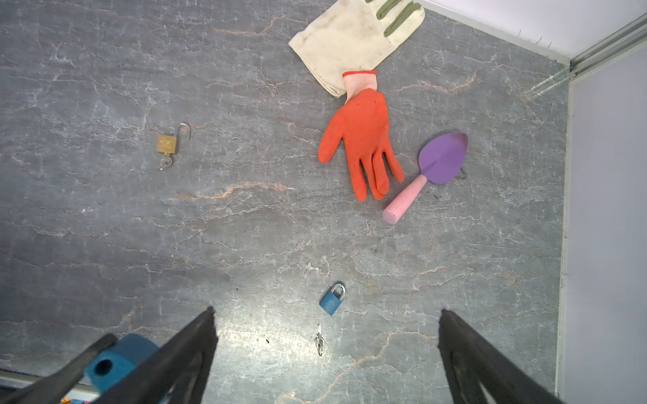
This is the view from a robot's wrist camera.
Looking at the smaller blue padlock at (331,300) and the brass padlock at (167,142), the one lying farther from the gripper's fingertips is the brass padlock.
The way the smaller blue padlock at (331,300) must go, vertically in the frame, to land at the orange glove is up.
If the brass padlock at (167,142) were picked up and set down at the purple trowel, it would have traveled across the image to the right.
The brass padlock at (167,142) sits, compared with the orange glove, to the left in the photo.
The purple trowel is the target; the vertical direction the smaller blue padlock at (331,300) needs to travel in the image is up.
